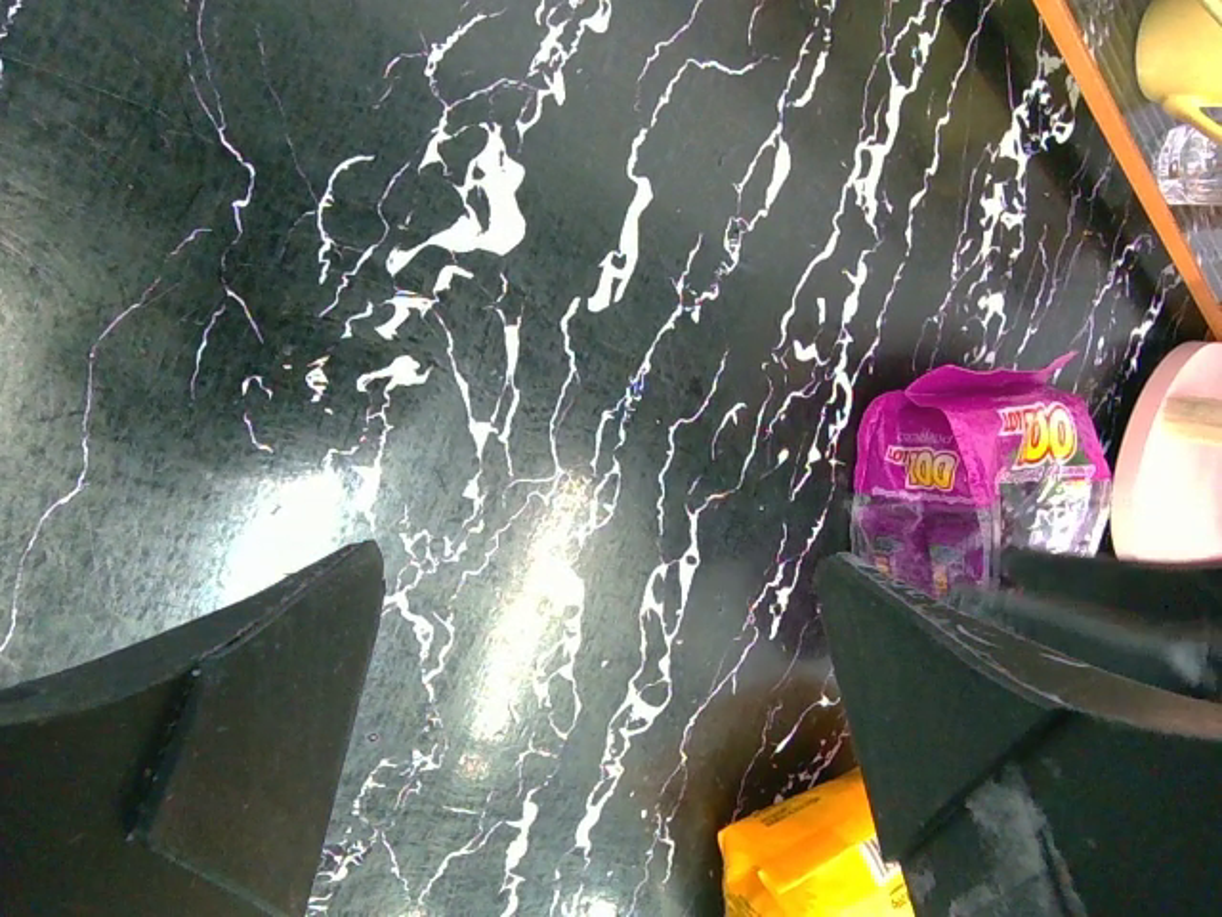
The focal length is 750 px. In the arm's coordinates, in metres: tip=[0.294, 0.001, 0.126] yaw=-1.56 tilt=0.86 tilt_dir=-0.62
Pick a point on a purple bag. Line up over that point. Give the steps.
Purple bag: at (976, 476)
Spot straight below the gripper: (408, 461)
Offset right in the picture ~ 0.231 m
Offset up in the picture ~ -0.020 m
Picture right, in the arm's axes = (cos(yaw), sin(yaw)) = (cos(-1.56), sin(-1.56)) = (0.011, -1.000)
Picture up, in the arm's axes = (-sin(yaw), cos(yaw)) = (1.000, 0.011)
Move = offset right * picture right + offset up * picture up = 0.231 * (0.011, -1.000) + (-0.020) * (1.000, 0.011) = (-0.017, -0.231) m
New position = tip + move = (0.294, 0.001) + (-0.017, -0.231) = (0.277, -0.230) m
Length of the move = sqrt((-0.017)**2 + (-0.231)**2) = 0.232 m
Lined up before the move (within 0.02 m)? 0.232 >= 0.02, so no
